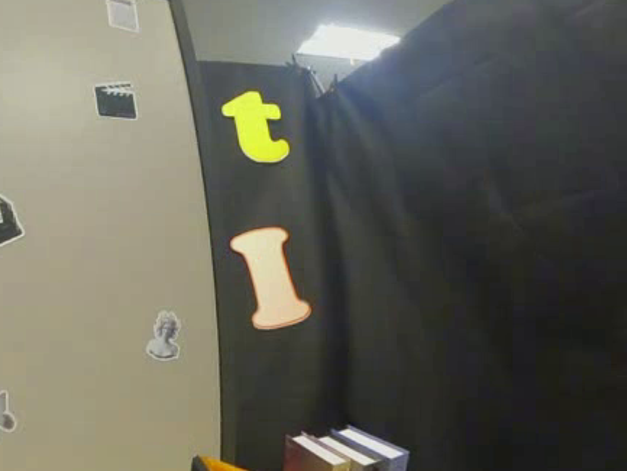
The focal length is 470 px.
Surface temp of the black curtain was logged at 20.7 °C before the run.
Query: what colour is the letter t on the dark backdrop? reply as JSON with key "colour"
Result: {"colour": "yellow"}
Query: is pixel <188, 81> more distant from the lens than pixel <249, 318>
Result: No
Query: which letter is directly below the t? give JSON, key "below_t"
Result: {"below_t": "I"}
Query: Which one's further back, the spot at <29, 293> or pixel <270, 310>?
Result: Pixel <270, 310>
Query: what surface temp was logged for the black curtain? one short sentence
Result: The black curtain's surface temperature was logged at 20.7 °C.
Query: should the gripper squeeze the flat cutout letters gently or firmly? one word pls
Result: Gently
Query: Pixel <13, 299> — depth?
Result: 299 millimeters
